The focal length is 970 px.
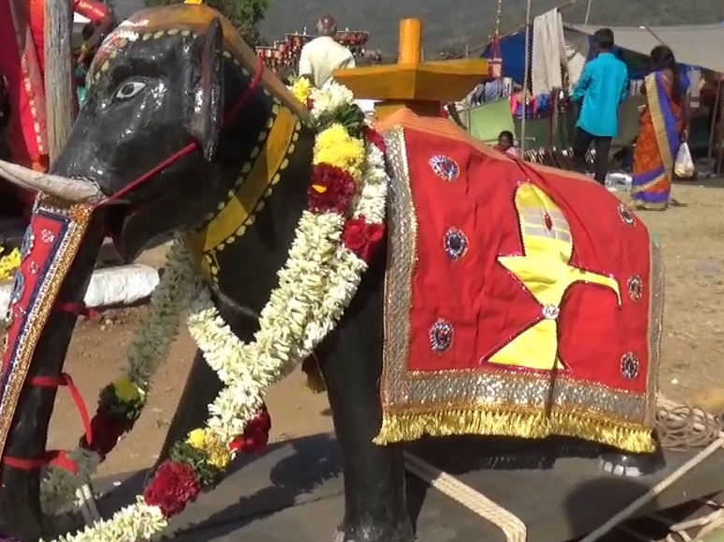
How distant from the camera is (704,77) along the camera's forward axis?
13.9 meters

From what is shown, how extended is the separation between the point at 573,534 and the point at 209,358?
43.7 inches

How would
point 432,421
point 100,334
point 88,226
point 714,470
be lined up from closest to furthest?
point 88,226 < point 432,421 < point 714,470 < point 100,334

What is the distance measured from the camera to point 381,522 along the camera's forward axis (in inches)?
92.2

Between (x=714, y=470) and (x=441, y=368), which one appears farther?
(x=714, y=470)

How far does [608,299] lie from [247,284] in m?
1.04

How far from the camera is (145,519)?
2.14 m

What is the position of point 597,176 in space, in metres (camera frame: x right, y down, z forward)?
(2.48, -1.00, 10.31)

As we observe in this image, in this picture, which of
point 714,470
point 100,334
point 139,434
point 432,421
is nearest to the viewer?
point 432,421

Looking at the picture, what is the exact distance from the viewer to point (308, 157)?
2.25 meters

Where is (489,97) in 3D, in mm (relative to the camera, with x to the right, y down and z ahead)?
(1830, -2490, 13941)

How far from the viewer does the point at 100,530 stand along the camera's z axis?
6.92 feet

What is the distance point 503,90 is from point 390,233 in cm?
1197

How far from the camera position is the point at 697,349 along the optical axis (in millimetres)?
5323

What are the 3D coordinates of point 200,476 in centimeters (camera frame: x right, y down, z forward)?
(-36, 47, 217)

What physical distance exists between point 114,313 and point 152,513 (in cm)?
323

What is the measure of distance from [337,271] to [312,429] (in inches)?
81.3

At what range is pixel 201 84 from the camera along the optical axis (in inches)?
76.1

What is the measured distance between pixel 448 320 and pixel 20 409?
1037 millimetres

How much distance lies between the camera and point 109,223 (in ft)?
6.56

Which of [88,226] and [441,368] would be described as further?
[441,368]

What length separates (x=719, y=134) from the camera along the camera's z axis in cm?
1314
